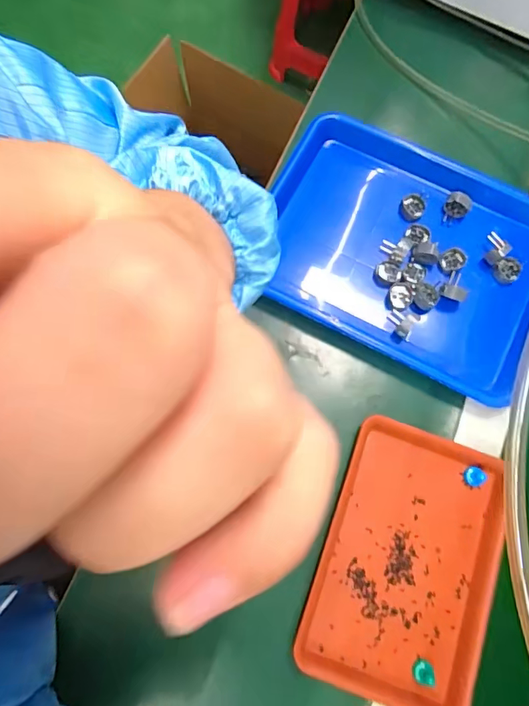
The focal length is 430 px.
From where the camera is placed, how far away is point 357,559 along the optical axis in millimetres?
419

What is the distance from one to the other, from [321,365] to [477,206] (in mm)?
278

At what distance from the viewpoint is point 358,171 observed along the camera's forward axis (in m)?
0.555

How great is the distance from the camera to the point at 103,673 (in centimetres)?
42.6

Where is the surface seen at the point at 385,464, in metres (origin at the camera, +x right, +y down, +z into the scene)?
(0.122, 0.113, 0.441)

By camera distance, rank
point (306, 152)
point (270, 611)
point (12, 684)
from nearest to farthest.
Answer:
point (12, 684), point (270, 611), point (306, 152)

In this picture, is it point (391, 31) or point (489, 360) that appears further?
point (391, 31)

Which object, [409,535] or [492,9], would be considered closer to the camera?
[409,535]

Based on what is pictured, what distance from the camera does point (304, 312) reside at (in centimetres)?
46.6

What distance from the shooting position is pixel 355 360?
48.4 cm

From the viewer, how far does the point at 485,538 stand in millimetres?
429

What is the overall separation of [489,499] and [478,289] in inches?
9.27

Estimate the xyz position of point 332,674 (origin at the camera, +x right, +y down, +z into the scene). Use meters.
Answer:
(0.060, 0.284, 0.385)

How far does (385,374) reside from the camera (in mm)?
480

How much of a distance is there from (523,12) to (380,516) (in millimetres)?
654

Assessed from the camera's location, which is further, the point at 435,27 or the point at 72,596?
the point at 435,27

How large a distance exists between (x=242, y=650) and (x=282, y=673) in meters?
0.046

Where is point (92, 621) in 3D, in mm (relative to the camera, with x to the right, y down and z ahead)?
(-180, 280, 454)

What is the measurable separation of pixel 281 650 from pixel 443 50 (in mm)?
805

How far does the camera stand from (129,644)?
0.445 m

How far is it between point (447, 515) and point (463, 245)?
0.305m

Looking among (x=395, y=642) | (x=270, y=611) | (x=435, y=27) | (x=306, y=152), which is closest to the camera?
(x=395, y=642)

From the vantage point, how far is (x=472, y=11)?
585mm
